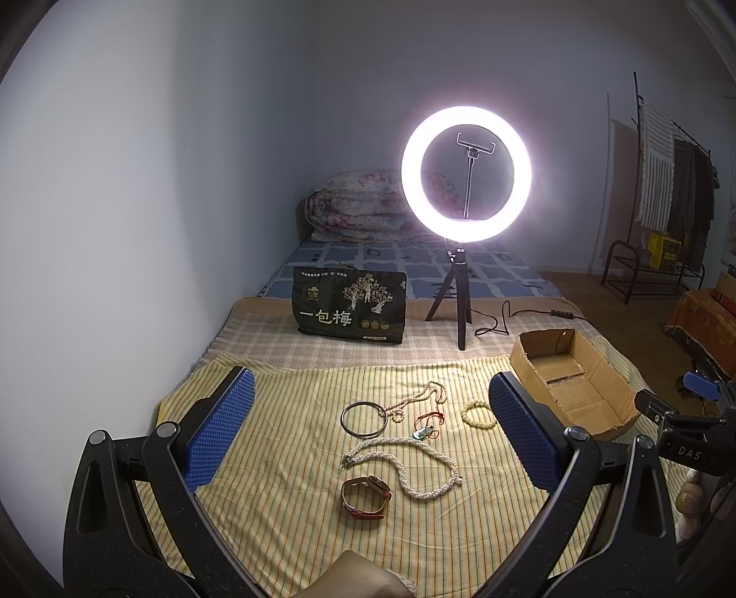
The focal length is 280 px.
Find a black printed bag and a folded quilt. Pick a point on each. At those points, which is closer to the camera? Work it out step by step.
Black printed bag: at (350, 311), depth ≈ 56.9 cm
Folded quilt: at (368, 207), depth ≈ 123.8 cm
Comparison: 56.9 < 123.8
Answer: black printed bag
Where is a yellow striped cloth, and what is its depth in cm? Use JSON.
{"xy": [285, 414], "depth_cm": 39.5}
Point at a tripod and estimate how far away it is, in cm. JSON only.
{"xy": [462, 290], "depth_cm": 55.8}
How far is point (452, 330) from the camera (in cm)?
62.0
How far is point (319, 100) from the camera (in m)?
1.426
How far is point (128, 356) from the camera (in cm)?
30.4
